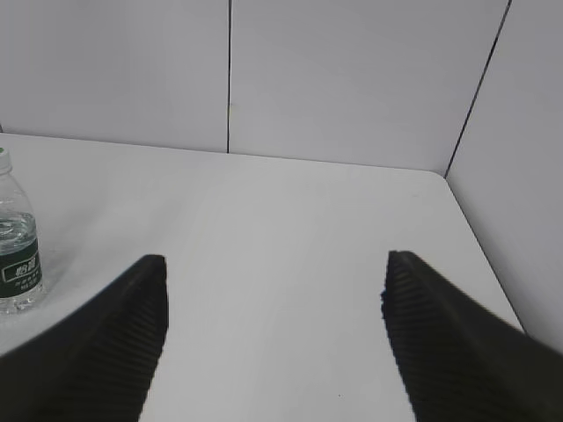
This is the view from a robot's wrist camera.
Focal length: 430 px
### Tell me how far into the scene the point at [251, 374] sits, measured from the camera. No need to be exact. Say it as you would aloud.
Forty-two centimetres.

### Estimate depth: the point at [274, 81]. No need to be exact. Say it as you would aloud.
Seventy-one centimetres.

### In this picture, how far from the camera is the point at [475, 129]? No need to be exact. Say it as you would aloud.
Seventy-one centimetres.

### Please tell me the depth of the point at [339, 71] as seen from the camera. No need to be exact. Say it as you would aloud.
Seventy centimetres.

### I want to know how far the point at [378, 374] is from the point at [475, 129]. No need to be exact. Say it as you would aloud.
Forty-five centimetres.

